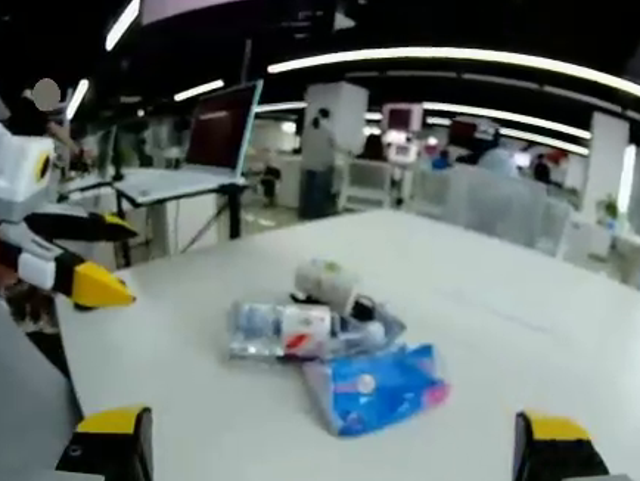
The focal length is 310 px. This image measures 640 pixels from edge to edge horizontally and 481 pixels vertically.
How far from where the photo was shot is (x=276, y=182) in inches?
180.38

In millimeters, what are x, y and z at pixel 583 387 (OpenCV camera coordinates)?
(360, 187, 276)

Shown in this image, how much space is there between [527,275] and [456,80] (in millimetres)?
5710

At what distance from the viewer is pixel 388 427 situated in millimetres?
251

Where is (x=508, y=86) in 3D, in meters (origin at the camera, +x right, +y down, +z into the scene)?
(3.412, -2.983, 4.538)

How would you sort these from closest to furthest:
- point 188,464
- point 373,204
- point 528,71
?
point 188,464
point 373,204
point 528,71

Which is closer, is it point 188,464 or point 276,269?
point 188,464

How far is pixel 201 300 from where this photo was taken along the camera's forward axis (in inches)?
18.14

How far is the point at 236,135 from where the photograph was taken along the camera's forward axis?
2.295 feet

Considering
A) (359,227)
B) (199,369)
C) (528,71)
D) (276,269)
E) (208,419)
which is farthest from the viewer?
(528,71)

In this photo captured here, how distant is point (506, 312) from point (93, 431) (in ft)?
1.92

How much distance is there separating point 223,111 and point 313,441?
0.78 metres

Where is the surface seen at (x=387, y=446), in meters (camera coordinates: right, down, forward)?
(0.059, 0.181, 0.230)

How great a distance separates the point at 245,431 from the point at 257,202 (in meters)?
4.54

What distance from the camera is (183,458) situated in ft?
0.65

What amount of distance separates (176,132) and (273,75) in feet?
6.88

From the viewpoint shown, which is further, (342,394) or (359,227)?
(359,227)

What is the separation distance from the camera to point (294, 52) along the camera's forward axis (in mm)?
4627

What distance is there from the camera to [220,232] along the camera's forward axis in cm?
191.0

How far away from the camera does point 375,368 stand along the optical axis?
29.2 cm

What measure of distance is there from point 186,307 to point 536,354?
53.0 centimetres

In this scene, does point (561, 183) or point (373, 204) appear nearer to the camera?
point (373, 204)

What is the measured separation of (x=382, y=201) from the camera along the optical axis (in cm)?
292.7
